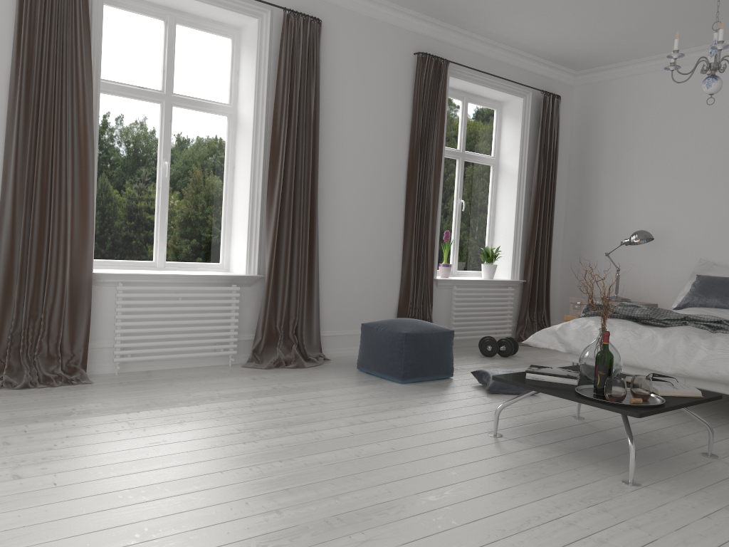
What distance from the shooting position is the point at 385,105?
553 cm

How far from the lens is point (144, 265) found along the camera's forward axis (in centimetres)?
467

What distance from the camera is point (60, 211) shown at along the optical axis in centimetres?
388

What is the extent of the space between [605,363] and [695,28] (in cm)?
406

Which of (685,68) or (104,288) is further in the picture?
(685,68)

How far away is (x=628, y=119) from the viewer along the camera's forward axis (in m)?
6.65

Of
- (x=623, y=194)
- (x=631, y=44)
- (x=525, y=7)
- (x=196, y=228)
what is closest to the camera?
(x=196, y=228)

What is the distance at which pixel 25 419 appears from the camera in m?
3.12

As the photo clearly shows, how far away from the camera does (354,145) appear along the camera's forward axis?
5.36 meters

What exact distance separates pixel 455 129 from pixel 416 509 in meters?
4.92

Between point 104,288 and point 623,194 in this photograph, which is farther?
point 623,194

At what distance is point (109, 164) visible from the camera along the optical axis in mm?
4491

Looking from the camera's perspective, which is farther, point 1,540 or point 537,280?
point 537,280

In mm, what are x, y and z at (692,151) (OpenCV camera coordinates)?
(3181, -1185, 6126)

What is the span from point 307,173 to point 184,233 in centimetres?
105

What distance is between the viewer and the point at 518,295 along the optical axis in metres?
6.84

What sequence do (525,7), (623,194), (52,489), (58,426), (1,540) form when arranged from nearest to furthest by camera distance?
(1,540), (52,489), (58,426), (525,7), (623,194)

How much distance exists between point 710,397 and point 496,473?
3.94 ft

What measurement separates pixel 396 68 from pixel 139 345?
3.20m

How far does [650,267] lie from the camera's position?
6433 millimetres

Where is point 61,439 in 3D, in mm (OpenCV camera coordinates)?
(-1372, 750, 2860)

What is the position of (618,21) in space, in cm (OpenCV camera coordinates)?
(221, -219, 550)

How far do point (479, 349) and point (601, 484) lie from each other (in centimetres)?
312
